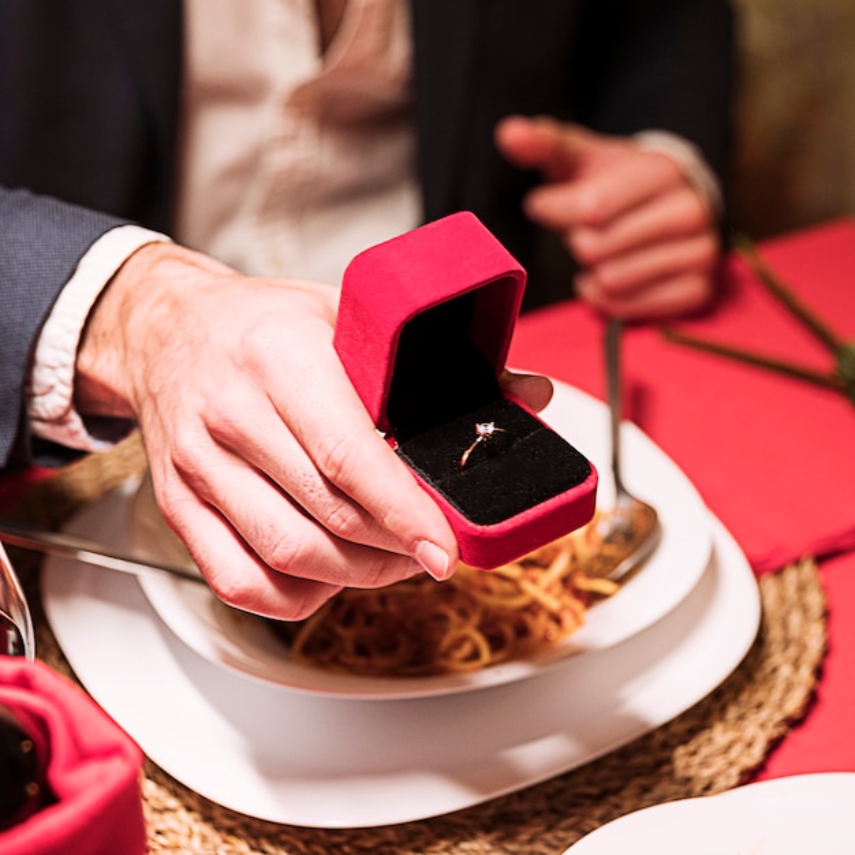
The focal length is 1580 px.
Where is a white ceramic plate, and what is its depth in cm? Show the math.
Pixel: (381, 736)
Edges: (86, 687), (720, 682)
Apparent size = √((720 - 86)² + (687 - 682)²) = 634 px
Physical size ≈ 22.9 cm
Distance from the camera = focal length · physical size / apparent size = 1580 · 22.9 / 634 = 57.1 cm
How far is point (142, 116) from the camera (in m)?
0.82
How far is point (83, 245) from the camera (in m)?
0.62
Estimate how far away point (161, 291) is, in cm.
59.6
